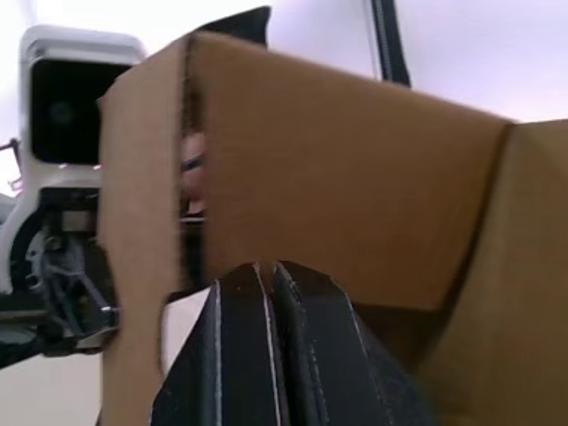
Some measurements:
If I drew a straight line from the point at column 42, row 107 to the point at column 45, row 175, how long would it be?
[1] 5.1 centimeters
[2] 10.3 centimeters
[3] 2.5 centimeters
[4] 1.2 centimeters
[3] 2.5 centimeters
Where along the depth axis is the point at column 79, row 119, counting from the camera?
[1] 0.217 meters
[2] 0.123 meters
[1] 0.217 meters
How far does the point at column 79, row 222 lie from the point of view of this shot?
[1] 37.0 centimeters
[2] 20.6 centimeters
[2] 20.6 centimeters
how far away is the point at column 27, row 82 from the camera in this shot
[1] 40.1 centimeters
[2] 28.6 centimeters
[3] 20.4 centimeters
[3] 20.4 centimeters
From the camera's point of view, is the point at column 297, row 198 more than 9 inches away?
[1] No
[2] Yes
[1] No
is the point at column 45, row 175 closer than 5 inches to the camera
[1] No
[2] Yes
[1] No
